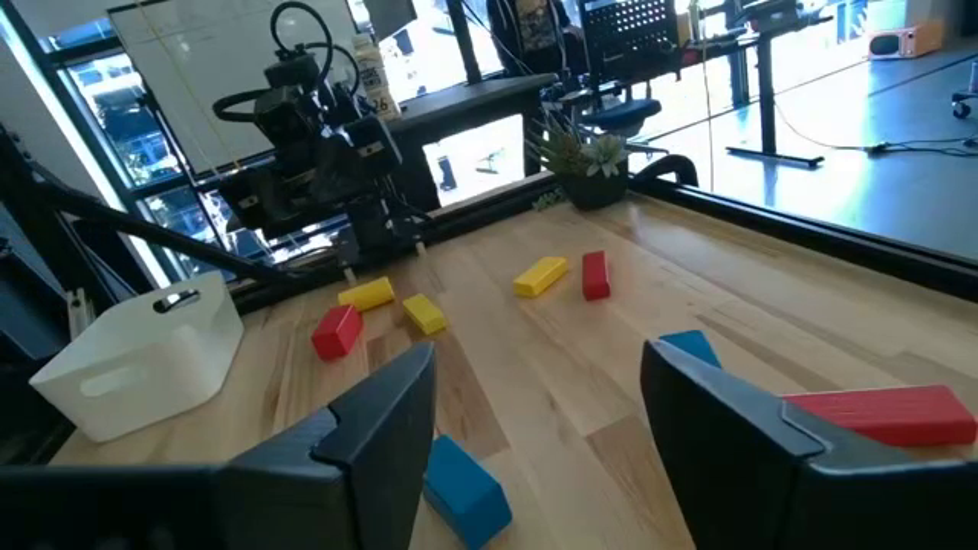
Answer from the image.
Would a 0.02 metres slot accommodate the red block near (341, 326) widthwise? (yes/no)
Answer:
No
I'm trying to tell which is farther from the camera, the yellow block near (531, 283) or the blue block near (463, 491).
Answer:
It's the yellow block.
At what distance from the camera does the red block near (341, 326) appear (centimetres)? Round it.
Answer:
It's 51 centimetres away.
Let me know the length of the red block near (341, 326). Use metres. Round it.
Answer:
0.07 metres, roughly.
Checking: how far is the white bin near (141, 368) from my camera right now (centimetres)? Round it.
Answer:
Roughly 46 centimetres.
